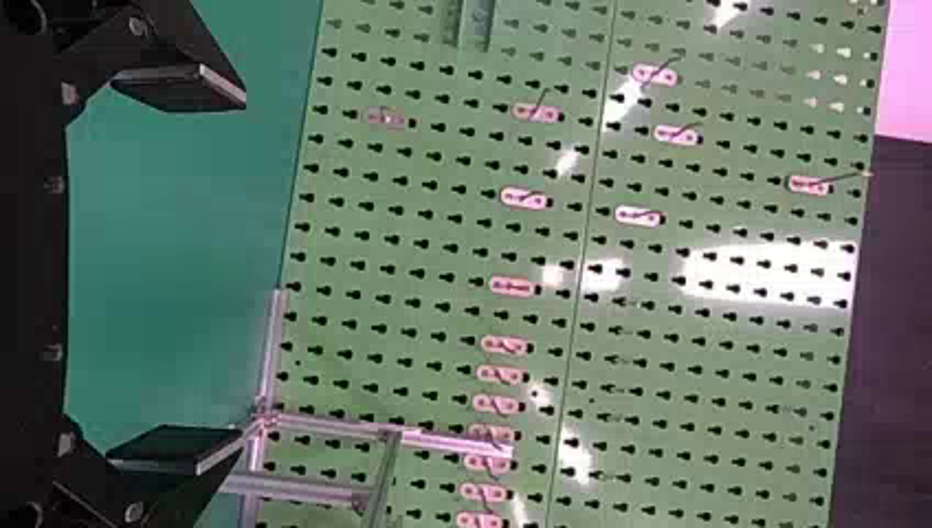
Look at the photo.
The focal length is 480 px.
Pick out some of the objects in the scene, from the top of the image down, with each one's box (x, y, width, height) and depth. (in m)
1. green pegboard: [279, 0, 607, 528], 0.815 m
2. pink pegboard hook: [633, 64, 46, 24], 0.824 m
3. pink pegboard hook: [512, 103, 51, 20], 0.810 m
4. pink pegboard hook: [365, 106, 44, 24], 0.799 m
5. pink pegboard hook: [655, 123, 46, 24], 0.824 m
6. pink pegboard hook: [787, 176, 46, 22], 0.834 m
7. pink pegboard hook: [501, 187, 51, 24], 0.806 m
8. pink pegboard hook: [615, 205, 51, 24], 0.816 m
9. pink pegboard hook: [490, 277, 51, 22], 0.804 m
10. pink pegboard hook: [481, 334, 51, 22], 0.801 m
11. pink pegboard hook: [477, 365, 51, 20], 0.799 m
12. pink pegboard hook: [473, 394, 52, 22], 0.799 m
13. pink pegboard hook: [468, 425, 51, 19], 0.797 m
14. pink pegboard hook: [464, 455, 48, 20], 0.796 m
15. pink pegboard hook: [459, 482, 53, 22], 0.796 m

